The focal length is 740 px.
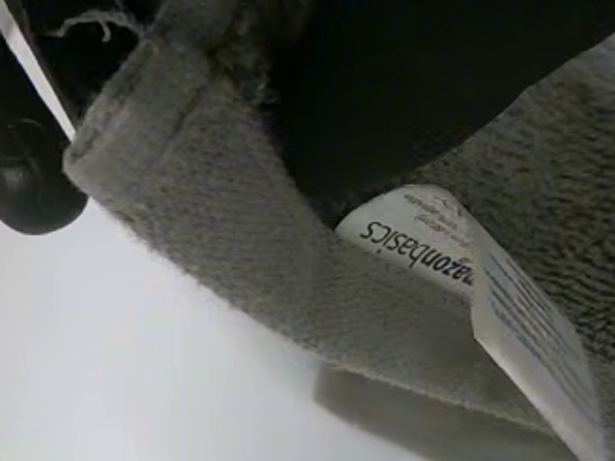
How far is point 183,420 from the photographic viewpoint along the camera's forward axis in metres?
0.27

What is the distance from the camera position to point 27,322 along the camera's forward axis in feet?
1.25

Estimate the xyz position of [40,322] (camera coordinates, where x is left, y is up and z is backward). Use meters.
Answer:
(0.138, -0.048, -0.371)

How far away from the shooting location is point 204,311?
27.8cm

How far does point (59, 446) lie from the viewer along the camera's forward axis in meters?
0.33

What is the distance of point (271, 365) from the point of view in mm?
244

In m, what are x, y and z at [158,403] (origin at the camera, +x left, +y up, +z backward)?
(0.058, -0.067, -0.282)

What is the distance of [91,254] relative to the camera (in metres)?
0.35

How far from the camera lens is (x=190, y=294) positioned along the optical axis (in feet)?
0.94

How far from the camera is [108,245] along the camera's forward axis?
344mm

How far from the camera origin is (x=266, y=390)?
0.24 metres

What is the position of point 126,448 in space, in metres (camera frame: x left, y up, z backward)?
(0.072, -0.087, -0.288)
